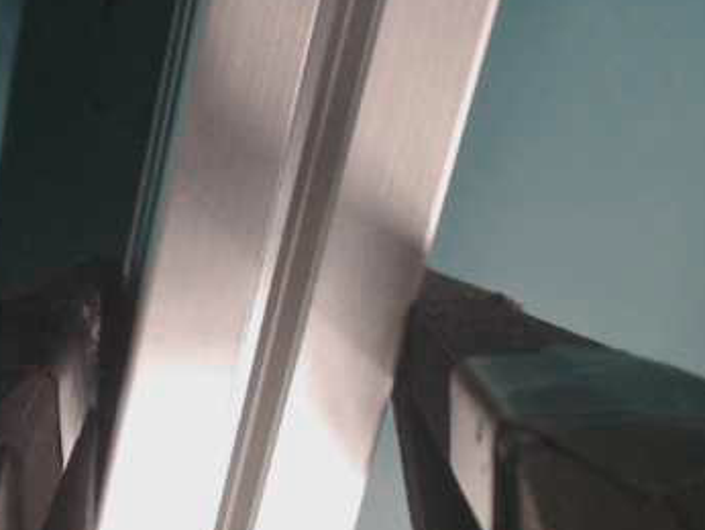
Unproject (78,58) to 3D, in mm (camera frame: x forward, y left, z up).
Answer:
(178, 38, 29)

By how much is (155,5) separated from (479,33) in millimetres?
61

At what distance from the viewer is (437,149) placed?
5.31 inches

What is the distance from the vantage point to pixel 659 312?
0.202 meters

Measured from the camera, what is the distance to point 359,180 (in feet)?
0.439

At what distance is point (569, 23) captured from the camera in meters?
0.186

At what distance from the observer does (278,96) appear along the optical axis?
129 millimetres

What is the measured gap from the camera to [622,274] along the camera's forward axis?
7.84 inches

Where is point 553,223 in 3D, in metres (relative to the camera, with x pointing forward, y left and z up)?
(0.195, -0.030, 0.006)

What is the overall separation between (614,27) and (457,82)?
0.062m

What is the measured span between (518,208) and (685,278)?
29mm

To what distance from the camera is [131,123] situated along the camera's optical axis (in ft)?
0.597

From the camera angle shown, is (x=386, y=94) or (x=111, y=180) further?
(x=111, y=180)

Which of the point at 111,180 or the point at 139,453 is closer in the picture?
the point at 139,453

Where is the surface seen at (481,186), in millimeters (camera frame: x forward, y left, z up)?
(192, -19, 12)

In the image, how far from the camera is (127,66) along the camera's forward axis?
17.9 cm

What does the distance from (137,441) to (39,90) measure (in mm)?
63

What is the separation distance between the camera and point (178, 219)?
0.131m

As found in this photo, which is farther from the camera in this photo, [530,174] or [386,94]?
[530,174]

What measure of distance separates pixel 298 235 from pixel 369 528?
8.4cm
